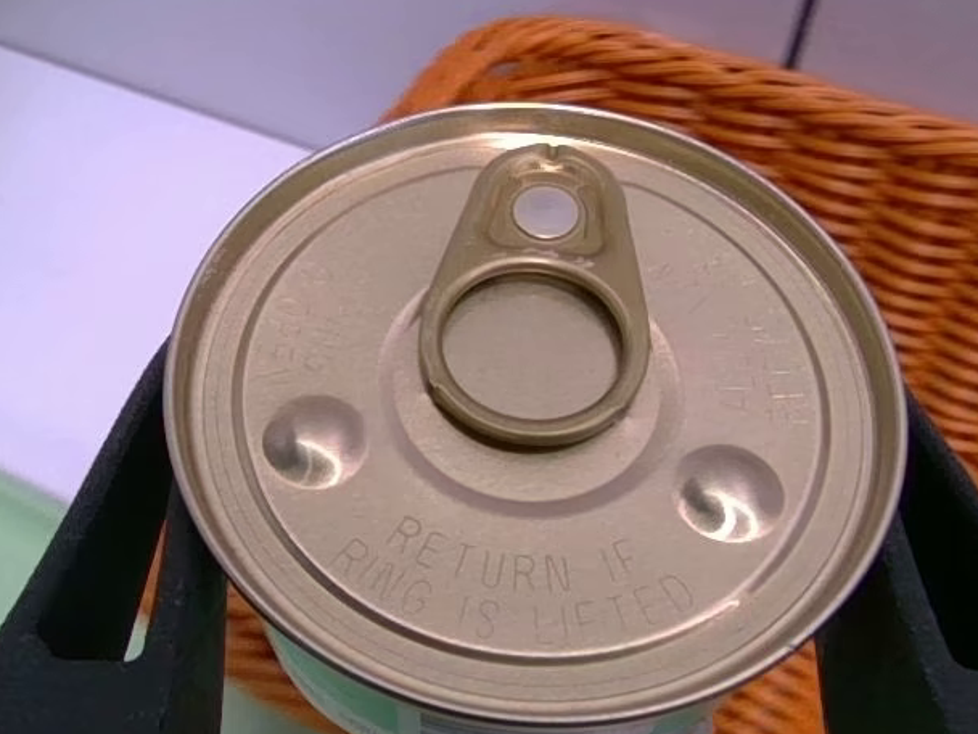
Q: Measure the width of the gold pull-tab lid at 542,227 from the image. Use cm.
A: 2.0 cm.
